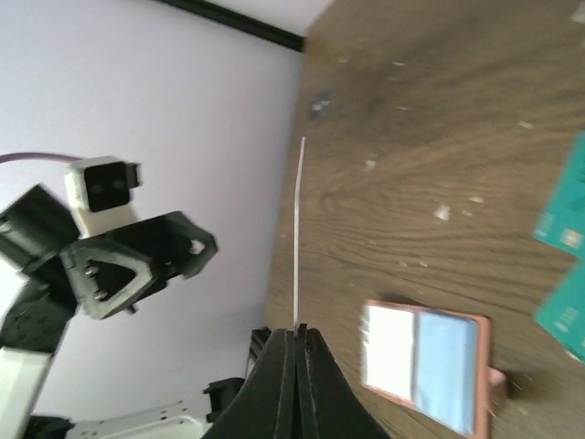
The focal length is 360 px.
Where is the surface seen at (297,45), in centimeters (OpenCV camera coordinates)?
(1.7, -43.4, 88.3)

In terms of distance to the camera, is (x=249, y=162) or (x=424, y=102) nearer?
(x=424, y=102)

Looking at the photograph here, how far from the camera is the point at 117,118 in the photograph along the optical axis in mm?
753

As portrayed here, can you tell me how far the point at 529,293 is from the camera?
279 mm

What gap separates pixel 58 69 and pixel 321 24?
552 millimetres

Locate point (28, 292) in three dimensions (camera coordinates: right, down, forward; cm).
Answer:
(-27.0, 7.5, 36.3)

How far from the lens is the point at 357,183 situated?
0.537 m

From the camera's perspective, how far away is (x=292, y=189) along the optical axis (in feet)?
2.557

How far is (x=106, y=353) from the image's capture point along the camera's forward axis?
758 millimetres

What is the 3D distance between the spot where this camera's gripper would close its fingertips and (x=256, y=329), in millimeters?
826

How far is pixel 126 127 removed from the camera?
2.493ft

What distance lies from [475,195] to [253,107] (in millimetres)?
639

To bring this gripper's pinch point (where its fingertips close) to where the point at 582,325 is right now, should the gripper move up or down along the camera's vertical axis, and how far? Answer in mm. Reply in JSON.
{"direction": "down", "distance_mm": 38}

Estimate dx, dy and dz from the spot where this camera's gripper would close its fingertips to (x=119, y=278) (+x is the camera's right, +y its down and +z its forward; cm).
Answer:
(-14.2, 1.4, 19.5)

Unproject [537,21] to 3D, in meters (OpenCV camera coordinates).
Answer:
(0.215, -0.173, 0.308)

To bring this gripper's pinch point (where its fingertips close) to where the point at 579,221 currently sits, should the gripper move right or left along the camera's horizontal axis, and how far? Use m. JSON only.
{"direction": "right", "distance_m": 0.207}

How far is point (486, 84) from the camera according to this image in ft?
1.138

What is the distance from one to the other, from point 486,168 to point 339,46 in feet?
1.464

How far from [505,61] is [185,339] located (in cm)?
78.6

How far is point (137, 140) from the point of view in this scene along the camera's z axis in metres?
0.768

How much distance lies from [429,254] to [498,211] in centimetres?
9.0

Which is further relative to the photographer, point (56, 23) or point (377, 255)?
point (56, 23)

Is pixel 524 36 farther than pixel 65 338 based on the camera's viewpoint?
No

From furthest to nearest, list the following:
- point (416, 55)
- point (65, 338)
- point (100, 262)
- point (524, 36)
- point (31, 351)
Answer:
point (65, 338), point (416, 55), point (31, 351), point (524, 36), point (100, 262)

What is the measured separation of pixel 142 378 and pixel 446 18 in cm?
86.6

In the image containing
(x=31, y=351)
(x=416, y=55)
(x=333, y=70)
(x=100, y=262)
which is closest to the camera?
(x=100, y=262)

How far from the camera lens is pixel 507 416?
28.1 centimetres
